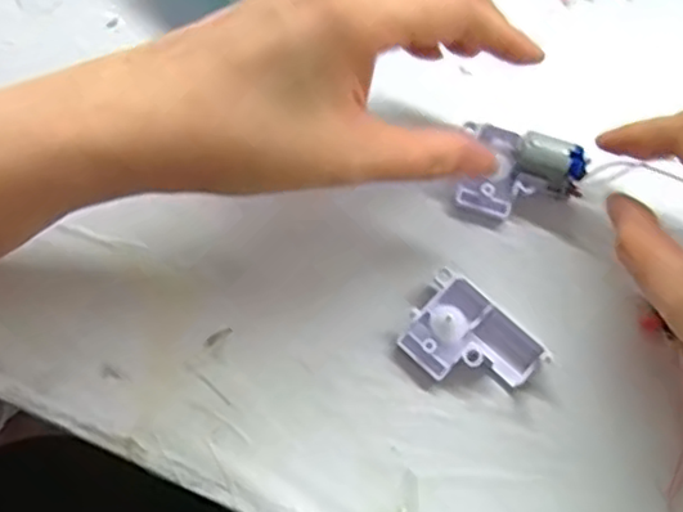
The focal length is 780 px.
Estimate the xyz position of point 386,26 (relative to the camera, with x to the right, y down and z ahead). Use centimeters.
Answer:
(1.4, -7.2, 24.5)

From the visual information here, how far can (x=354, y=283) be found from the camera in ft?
1.018

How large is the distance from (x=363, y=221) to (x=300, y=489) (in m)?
0.107

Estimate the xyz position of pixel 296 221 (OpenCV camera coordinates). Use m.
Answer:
(-0.018, -0.014, 0.322)

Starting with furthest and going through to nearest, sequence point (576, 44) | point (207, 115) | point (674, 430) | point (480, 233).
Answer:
point (576, 44)
point (480, 233)
point (674, 430)
point (207, 115)

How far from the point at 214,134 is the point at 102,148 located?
34mm

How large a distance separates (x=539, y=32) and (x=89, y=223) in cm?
21.2

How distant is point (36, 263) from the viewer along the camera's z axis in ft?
1.027

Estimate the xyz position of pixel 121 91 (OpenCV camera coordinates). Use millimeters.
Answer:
(-68, -51, 247)

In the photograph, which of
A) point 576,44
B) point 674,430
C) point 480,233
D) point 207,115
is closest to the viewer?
point 207,115

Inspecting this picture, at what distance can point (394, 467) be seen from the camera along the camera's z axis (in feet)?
0.928

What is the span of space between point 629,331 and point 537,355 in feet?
0.134

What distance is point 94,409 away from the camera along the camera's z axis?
293 millimetres

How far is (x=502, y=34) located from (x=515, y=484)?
161 mm

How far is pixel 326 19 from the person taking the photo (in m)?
0.238

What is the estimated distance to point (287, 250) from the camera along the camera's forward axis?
318 mm

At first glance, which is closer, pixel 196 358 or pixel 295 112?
pixel 295 112

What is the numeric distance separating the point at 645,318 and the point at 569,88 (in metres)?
0.114

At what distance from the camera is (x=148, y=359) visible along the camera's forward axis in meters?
0.300

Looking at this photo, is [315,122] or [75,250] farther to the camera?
[75,250]

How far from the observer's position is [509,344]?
0.291 metres

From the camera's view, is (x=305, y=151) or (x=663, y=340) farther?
(x=663, y=340)

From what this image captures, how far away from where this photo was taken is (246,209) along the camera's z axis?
0.323 meters
